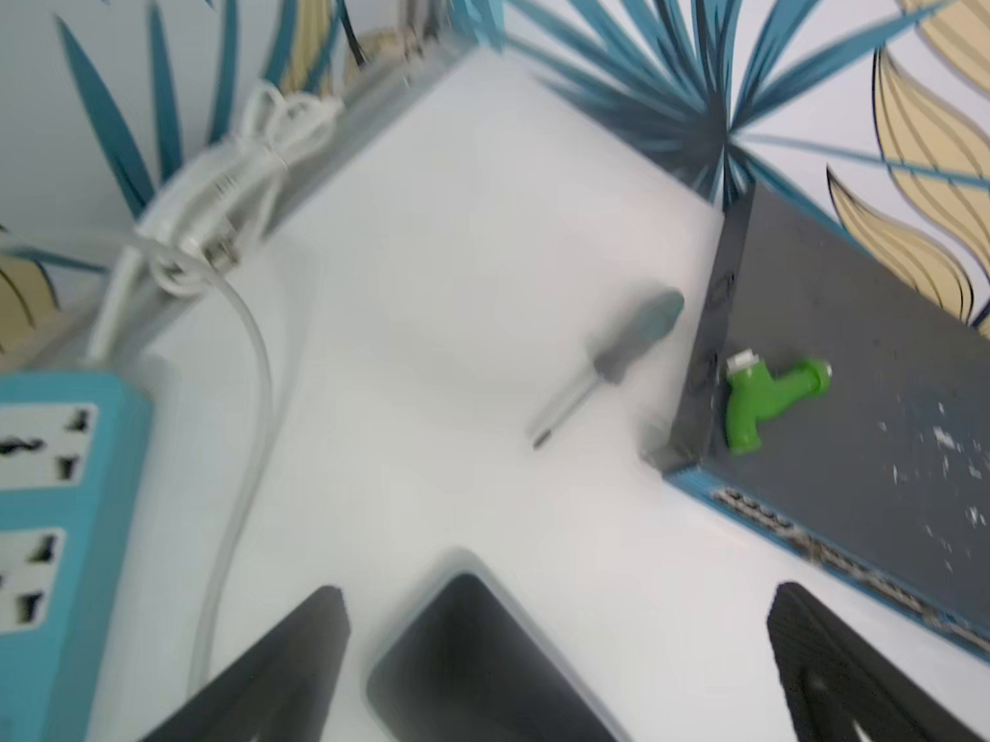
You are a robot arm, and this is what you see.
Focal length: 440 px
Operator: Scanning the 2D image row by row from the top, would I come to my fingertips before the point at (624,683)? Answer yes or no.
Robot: yes
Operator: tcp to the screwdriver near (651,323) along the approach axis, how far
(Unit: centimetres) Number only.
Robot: 23.9
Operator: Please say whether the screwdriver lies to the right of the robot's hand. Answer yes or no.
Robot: yes
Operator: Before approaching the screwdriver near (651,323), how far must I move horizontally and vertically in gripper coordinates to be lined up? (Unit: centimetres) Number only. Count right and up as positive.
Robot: [7.1, -4.2]
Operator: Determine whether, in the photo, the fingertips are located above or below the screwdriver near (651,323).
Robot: below
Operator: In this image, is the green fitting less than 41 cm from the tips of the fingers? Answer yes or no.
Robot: yes
